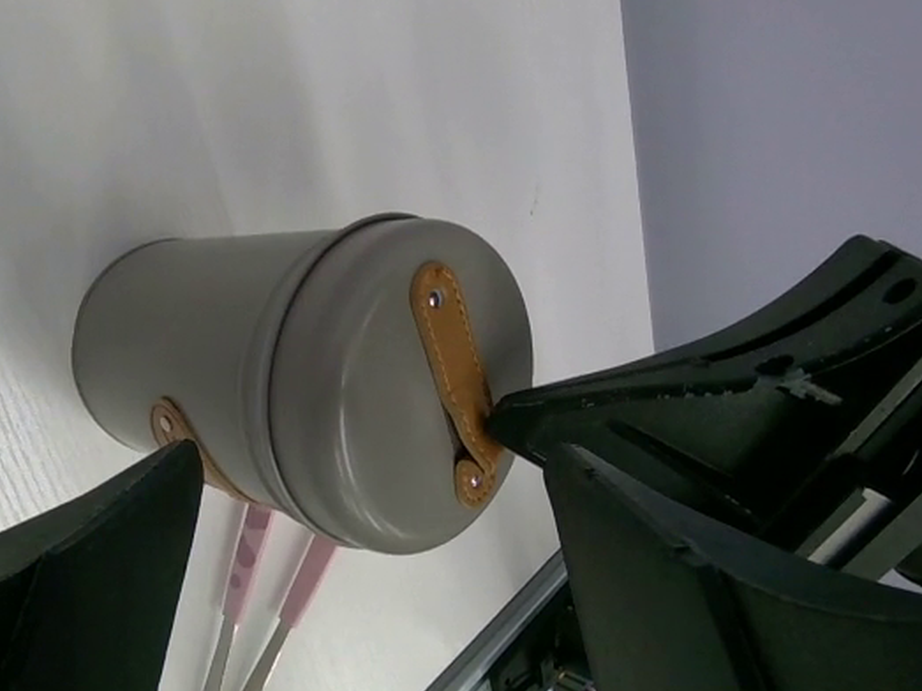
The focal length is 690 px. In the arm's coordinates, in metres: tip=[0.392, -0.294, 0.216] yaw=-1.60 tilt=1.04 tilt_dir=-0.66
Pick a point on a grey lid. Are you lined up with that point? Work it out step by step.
Grey lid: at (362, 439)
Spot straight below the gripper: (45, 378)
Gap right in the image ~ 0.024 m
Gap up in the image ~ -0.003 m
Image right, in the arm's axes = (cos(yaw), sin(yaw)) = (cos(-1.60), sin(-1.60)) = (-0.029, -1.000)
Image up, in the arm's axes = (-sin(yaw), cos(yaw)) = (1.000, -0.029)
Move = gap right * image right + gap up * image up = 0.024 * (-0.029, -1.000) + (-0.003) * (1.000, -0.029) = (-0.004, -0.024) m
Target = tip + move = (0.392, -0.294) + (-0.004, -0.024) = (0.388, -0.318) m
Length of the move = sqrt((-0.004)**2 + (-0.024)**2) = 0.024 m
Lined up (within 0.02 m)? 0.024 >= 0.02, so no
